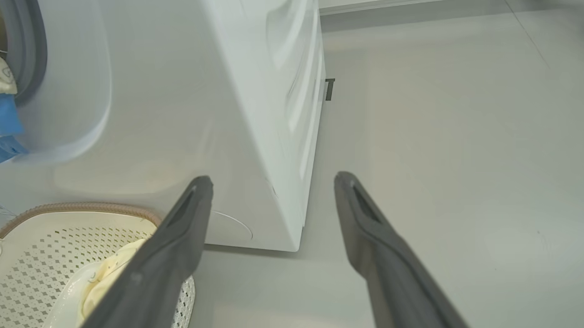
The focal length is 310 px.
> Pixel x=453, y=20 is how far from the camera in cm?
76.4 cm.
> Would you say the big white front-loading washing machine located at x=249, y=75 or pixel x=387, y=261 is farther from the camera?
The big white front-loading washing machine located at x=249, y=75.
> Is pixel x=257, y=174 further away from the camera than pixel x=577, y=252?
Nope.
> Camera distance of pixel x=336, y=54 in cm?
75.1 cm.
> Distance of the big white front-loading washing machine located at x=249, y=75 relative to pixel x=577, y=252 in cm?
45.3 cm.
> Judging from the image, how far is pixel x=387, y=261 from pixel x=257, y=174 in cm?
22.2 cm.
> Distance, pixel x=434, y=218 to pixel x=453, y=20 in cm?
57.7 cm.
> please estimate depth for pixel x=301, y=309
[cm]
40.2 cm.
